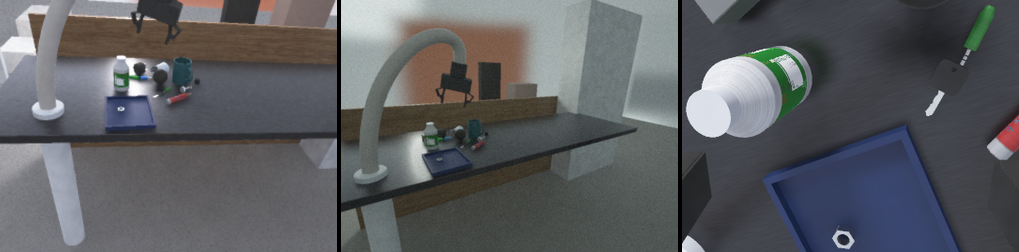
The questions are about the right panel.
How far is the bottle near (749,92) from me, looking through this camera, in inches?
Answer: about 8.8 inches
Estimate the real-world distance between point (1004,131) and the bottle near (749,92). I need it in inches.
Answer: about 7.7 inches
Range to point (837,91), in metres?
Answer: about 0.311 metres
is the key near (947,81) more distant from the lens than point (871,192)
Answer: no
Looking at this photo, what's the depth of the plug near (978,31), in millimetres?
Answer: about 263 millimetres
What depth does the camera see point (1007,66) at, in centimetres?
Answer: about 27.6 centimetres
